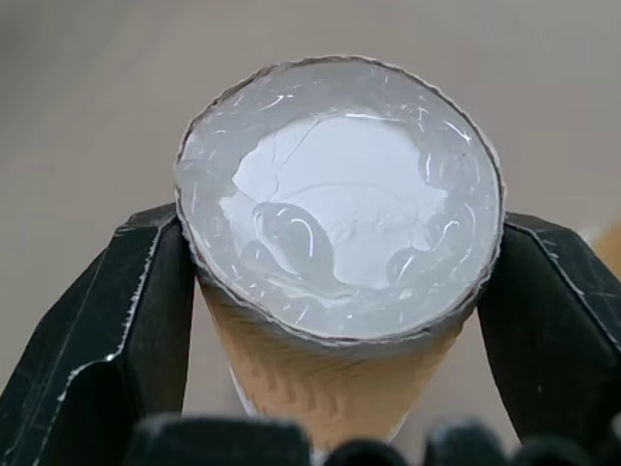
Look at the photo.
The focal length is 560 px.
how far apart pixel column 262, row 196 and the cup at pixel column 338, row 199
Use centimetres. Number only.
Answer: 1.2
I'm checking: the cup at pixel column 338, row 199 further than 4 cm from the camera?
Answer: Yes.
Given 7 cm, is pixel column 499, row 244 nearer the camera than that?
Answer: No.
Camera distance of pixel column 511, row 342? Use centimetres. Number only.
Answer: 8.7
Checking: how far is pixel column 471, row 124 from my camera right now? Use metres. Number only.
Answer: 0.099
